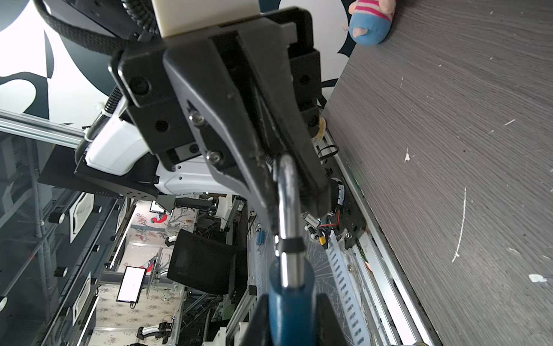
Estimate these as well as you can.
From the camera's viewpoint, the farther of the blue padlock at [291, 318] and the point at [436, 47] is the point at [436, 47].
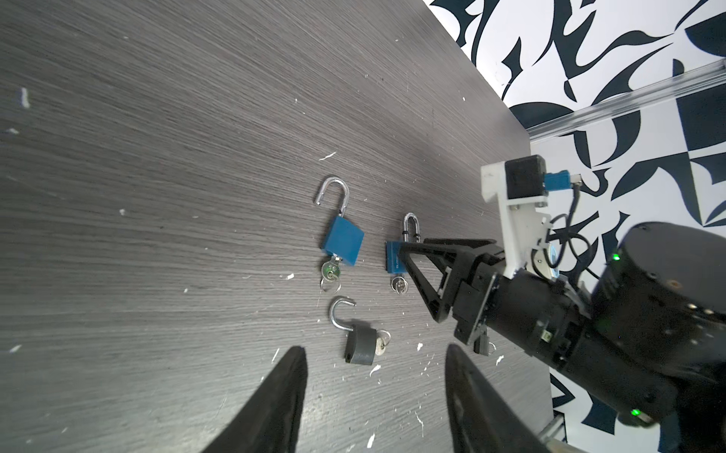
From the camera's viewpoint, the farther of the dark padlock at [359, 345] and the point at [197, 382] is the dark padlock at [359, 345].
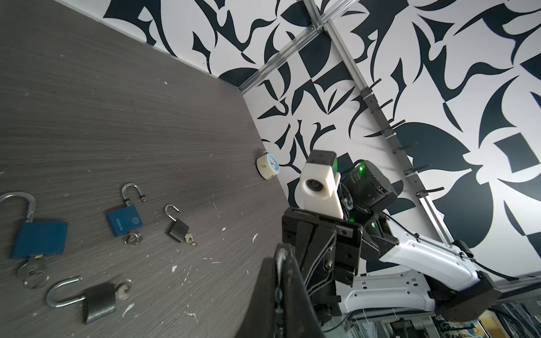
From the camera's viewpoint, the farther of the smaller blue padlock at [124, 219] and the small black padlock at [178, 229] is the small black padlock.
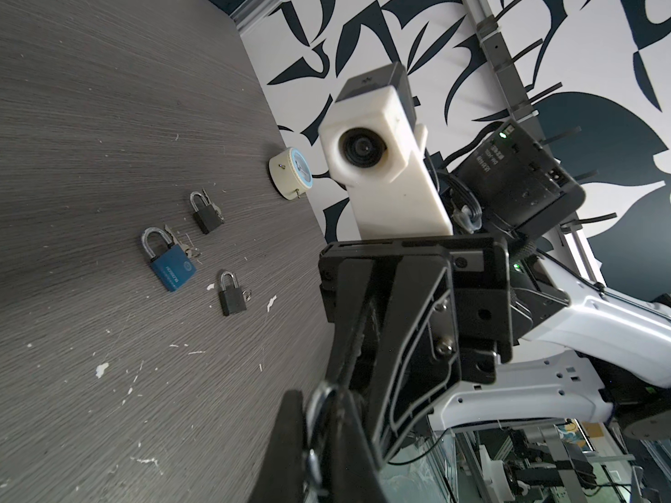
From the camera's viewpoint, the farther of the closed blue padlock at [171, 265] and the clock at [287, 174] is the clock.
